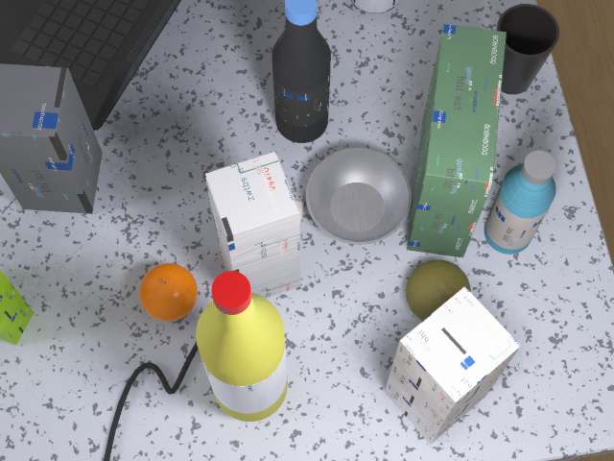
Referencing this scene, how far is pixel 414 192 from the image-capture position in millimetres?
1117

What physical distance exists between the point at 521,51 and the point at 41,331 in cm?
61.6

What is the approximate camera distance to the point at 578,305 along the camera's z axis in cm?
110.1

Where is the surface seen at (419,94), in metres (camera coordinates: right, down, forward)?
(0.129, -0.156, 1.197)

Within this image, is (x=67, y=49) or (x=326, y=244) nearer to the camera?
(x=326, y=244)

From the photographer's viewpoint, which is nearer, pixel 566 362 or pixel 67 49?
pixel 566 362

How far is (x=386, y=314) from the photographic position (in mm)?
1098

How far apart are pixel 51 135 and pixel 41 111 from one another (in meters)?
0.028

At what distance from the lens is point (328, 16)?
1.237 meters

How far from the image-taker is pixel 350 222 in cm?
113.3

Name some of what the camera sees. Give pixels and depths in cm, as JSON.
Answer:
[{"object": "box", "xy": [457, 140], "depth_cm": 96.0}]

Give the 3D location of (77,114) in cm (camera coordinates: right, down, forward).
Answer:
(-23.0, -11.6, 104.6)

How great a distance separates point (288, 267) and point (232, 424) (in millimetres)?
169

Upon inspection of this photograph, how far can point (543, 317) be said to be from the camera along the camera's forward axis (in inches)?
43.18

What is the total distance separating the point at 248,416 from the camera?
103.1cm

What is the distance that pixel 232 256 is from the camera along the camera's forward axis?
964mm

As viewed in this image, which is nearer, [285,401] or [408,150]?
[285,401]

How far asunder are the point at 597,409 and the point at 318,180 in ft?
1.229
